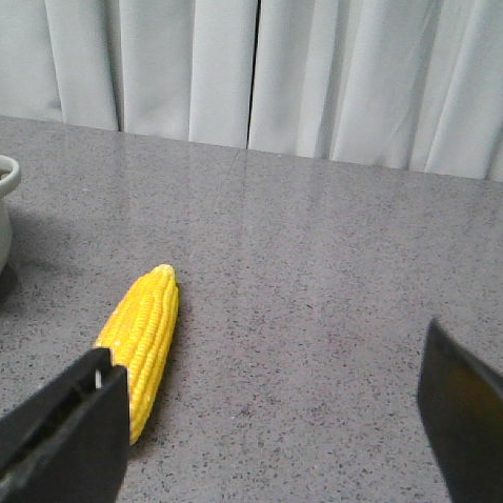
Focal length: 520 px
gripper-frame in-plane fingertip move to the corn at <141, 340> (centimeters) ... 8.6 left and 11.8 down
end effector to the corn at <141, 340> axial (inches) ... 8.2
